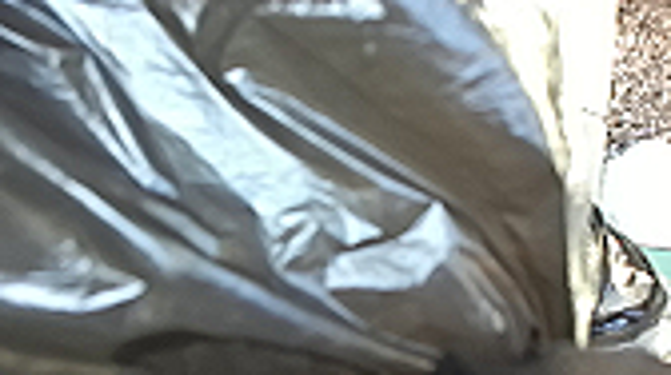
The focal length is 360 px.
* **pixel (9,129) vs pixel (453,353) farther:** Pixel (453,353).
* **pixel (9,165) ↔ pixel (9,129) distance:** 1.2 centimeters.
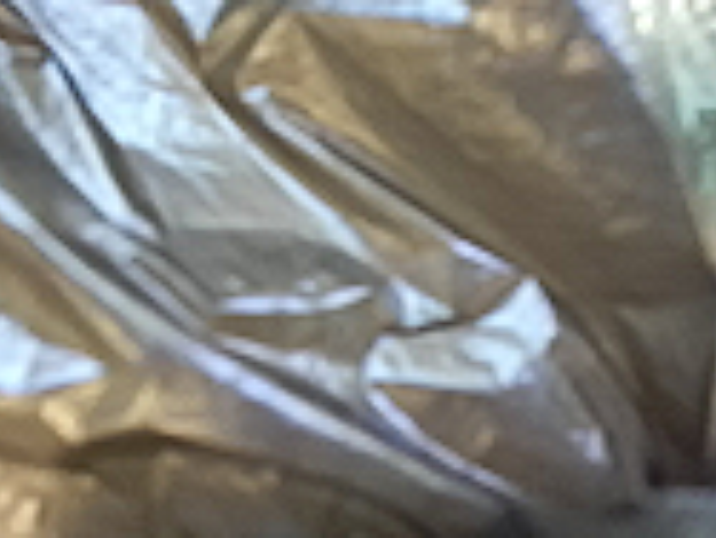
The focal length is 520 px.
* **pixel (48,277) ↔ pixel (140,432) distance:** 4.4 centimeters.
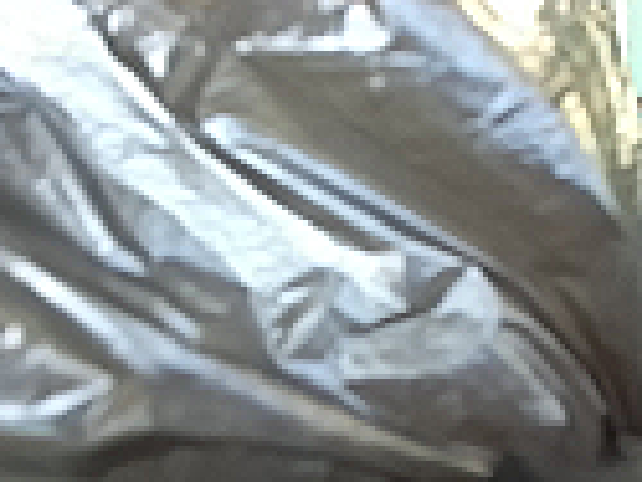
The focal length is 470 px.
* **pixel (43,428) ↔ pixel (43,366) distance:** 1.2 centimeters.
